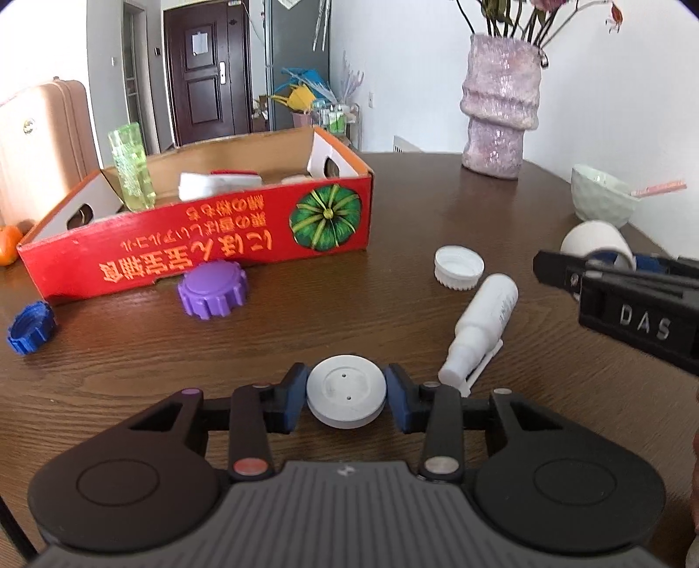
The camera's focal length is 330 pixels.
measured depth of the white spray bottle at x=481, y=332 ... 176 mm
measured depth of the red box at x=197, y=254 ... 239 mm
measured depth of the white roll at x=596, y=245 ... 128 mm
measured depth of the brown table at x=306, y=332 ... 209 mm
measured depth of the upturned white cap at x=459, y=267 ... 242 mm
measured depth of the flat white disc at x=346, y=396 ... 138 mm
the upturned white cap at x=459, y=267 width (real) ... 40 mm
